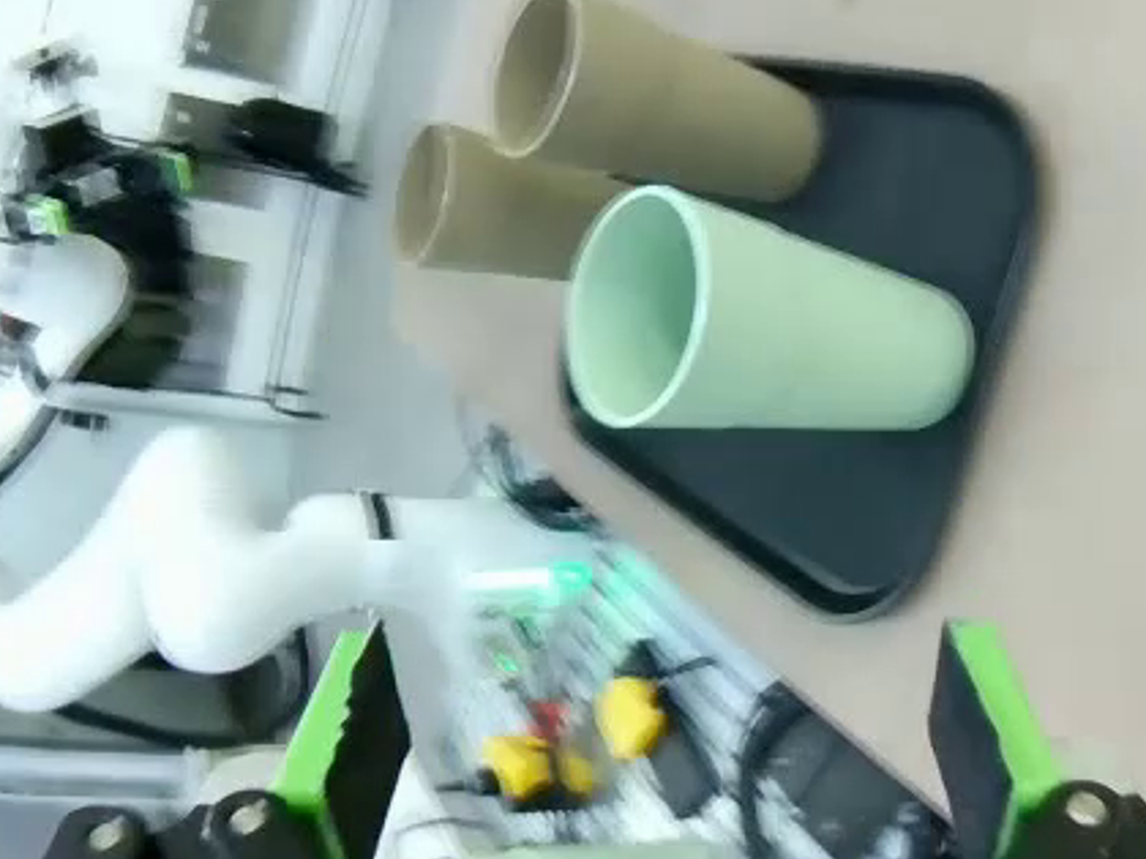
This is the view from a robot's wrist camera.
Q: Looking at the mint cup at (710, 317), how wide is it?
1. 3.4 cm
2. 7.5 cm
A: 2
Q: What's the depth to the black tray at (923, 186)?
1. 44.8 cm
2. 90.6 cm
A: 1
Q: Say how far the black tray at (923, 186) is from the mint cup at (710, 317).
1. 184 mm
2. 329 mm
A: 1
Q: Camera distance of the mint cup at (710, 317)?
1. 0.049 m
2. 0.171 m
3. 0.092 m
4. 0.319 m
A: 4
